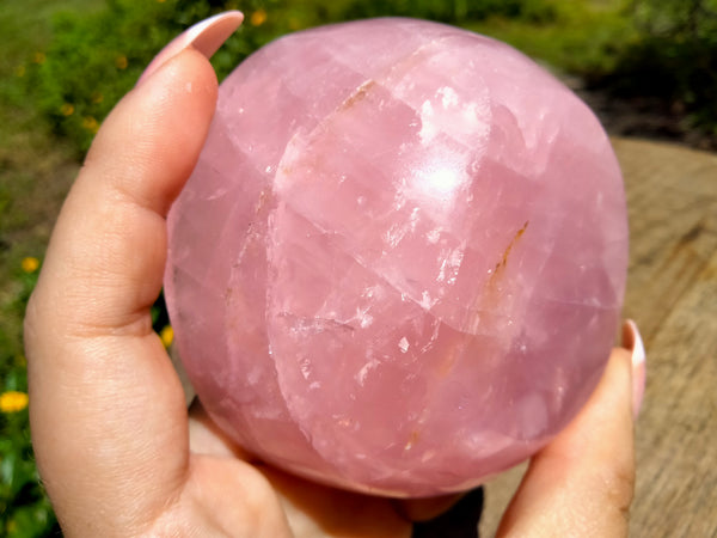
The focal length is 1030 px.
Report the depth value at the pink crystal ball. Approximately 187 mm.
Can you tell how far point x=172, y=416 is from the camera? It's about 199 mm away.
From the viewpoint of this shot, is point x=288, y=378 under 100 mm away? No.
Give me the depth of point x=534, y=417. It's roughly 207 mm from the lens.
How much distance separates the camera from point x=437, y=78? 201 mm.
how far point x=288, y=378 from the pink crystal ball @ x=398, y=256 Close to 31 mm.
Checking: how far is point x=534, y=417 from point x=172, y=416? Around 72 mm, point to point.
